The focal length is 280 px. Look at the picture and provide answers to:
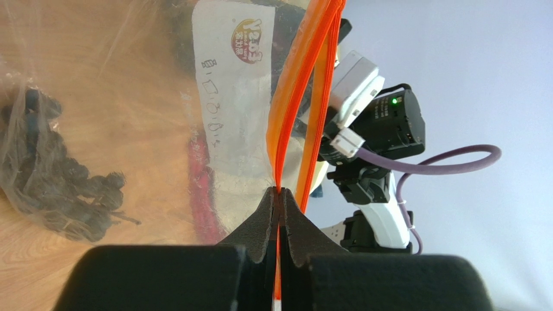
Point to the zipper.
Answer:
(294, 97)

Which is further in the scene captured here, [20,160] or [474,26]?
[474,26]

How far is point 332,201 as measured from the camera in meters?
1.067

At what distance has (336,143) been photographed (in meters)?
0.276

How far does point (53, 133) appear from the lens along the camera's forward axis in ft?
0.905

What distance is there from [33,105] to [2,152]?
4.9 cm

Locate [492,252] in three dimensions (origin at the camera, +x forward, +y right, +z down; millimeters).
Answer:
(874, 670, 299)

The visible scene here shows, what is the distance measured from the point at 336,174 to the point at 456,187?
723 millimetres

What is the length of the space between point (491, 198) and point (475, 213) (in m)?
0.064

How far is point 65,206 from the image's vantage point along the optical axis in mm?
290

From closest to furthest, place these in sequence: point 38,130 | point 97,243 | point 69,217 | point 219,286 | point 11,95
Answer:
point 219,286, point 11,95, point 38,130, point 69,217, point 97,243

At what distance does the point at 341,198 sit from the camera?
1.053 metres

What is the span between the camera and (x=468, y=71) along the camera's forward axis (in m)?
0.804

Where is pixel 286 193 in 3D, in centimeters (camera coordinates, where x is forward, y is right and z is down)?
(13.2, 0.3, 1.6)

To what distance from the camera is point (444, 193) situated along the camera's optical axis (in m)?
0.893

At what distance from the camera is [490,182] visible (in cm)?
84.4

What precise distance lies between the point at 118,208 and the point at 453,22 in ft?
3.118

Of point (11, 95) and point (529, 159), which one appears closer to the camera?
point (11, 95)
